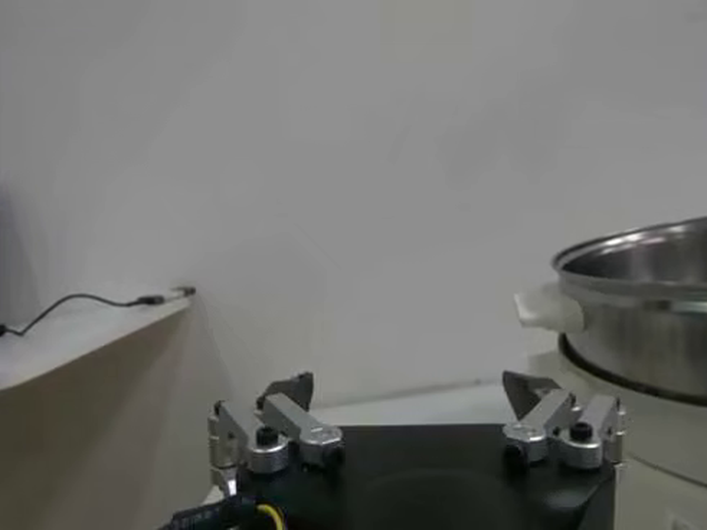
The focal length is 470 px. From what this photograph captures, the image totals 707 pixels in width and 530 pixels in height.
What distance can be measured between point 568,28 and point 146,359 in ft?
2.653

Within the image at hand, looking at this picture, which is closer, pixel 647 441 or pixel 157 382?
pixel 647 441

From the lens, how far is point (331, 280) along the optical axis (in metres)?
0.725

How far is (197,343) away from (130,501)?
32.5 centimetres

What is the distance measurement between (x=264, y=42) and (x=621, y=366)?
631mm

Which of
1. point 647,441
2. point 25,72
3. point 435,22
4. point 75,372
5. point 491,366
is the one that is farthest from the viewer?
point 75,372

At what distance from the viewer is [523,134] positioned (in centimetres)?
64.8

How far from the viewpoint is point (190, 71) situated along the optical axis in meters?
0.717

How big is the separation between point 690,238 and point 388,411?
0.438 metres

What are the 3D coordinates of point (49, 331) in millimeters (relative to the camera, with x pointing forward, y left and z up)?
(630, 389, -86)

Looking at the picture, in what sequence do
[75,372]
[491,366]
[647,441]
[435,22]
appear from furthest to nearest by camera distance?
[75,372], [491,366], [435,22], [647,441]

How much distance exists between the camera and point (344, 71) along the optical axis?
26.72 inches

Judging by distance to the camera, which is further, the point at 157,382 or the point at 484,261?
the point at 157,382

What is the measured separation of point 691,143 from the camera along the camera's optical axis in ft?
2.007

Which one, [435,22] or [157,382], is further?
[157,382]

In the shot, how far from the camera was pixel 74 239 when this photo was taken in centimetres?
78.6

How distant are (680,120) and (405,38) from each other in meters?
0.393

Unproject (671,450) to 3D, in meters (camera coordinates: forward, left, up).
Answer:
(0.277, -0.198, -0.115)

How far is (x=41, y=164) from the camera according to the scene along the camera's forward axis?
777mm

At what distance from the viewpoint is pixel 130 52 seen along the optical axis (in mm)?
728

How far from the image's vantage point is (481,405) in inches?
25.05

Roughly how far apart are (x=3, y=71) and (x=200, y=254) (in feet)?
1.361

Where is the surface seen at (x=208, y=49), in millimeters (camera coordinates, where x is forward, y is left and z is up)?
(708, 212, 315)
